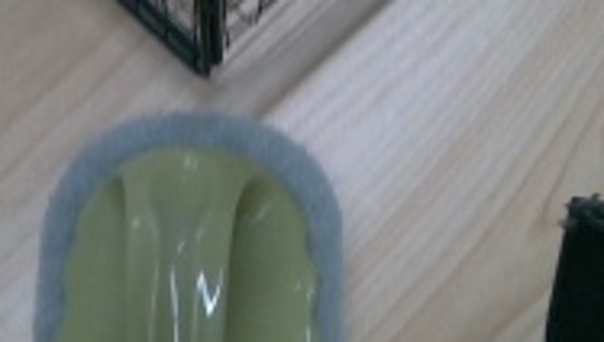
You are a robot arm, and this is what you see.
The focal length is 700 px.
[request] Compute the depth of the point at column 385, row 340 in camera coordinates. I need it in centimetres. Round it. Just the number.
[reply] 20
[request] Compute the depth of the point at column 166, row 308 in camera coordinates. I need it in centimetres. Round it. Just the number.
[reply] 14
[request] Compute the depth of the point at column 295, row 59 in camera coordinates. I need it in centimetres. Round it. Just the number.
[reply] 22
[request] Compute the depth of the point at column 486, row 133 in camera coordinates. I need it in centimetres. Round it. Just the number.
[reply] 22
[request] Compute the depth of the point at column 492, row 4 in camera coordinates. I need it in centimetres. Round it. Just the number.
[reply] 23
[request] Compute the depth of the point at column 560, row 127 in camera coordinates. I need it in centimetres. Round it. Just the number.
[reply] 22
